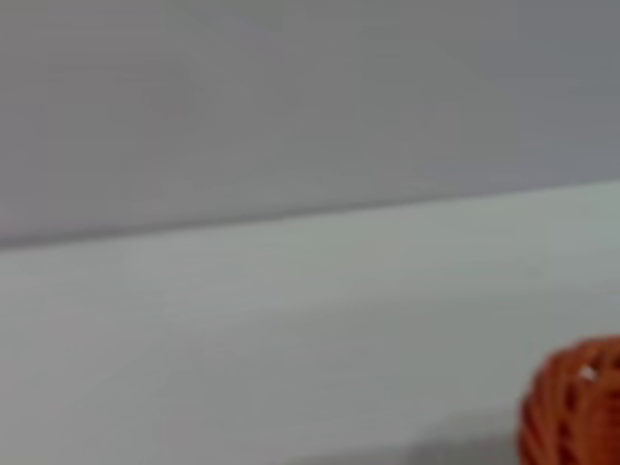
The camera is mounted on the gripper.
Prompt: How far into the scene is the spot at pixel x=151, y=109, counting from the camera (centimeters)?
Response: approx. 38.9 centimeters

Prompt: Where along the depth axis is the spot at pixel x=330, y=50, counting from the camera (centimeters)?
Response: approx. 39.1 centimeters

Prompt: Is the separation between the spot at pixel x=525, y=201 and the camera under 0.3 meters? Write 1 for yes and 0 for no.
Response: 0

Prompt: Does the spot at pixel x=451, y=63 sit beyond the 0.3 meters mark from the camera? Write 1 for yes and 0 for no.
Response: 1

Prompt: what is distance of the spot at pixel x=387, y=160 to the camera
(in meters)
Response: approx. 0.438 meters

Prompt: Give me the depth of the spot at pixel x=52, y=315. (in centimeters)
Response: approx. 40.3 centimeters

